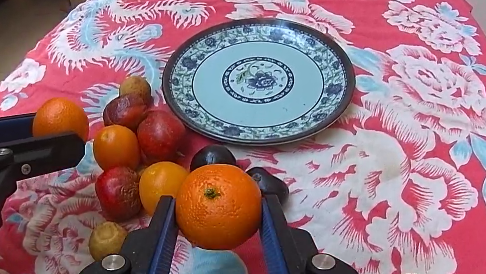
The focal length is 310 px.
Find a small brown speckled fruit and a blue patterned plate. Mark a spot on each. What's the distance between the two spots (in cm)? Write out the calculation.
Small brown speckled fruit: pixel (107, 237), depth ≈ 14.8 cm
Blue patterned plate: pixel (248, 81), depth ≈ 24.1 cm
Difference in the image plane ≈ 12.5 cm
Depth difference = 24.1 - 14.8 = 9.3 cm
Straight-line distance = sqrt(difference in the image plane^2 + depth difference^2) = sqrt(12.5^2 + 9.3^2) = 15.6 cm
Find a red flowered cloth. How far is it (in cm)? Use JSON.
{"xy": [428, 180], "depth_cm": 16.7}
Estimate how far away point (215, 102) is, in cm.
22.8
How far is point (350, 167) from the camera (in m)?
0.181
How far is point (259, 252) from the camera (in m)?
0.154
